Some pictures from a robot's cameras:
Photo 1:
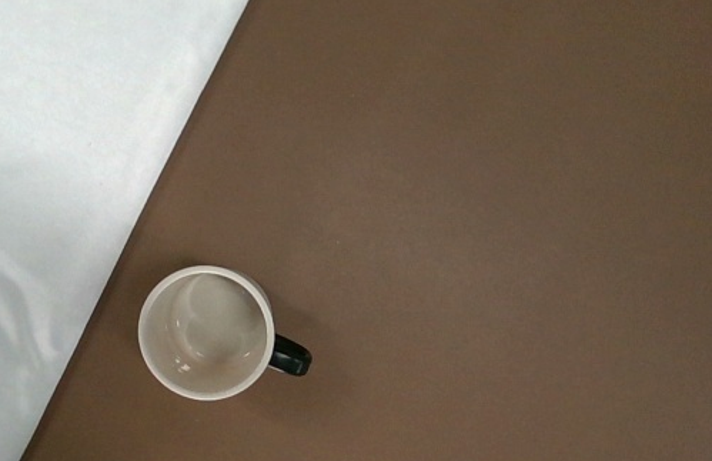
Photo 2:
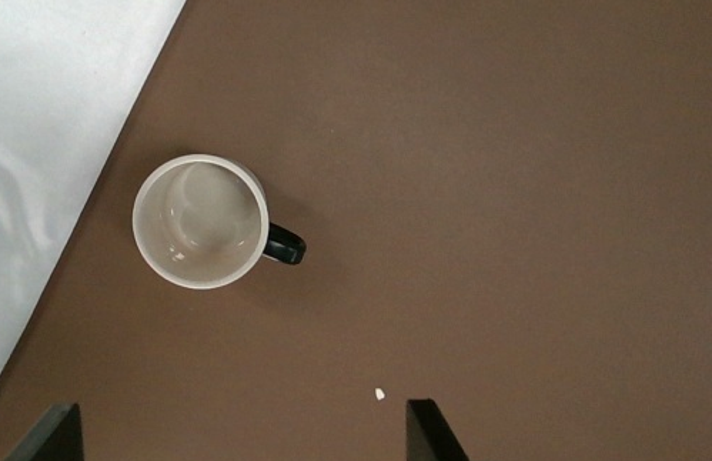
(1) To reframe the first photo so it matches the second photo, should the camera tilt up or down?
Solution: down
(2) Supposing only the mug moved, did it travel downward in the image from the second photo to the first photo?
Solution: yes
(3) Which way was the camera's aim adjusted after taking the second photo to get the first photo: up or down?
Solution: up
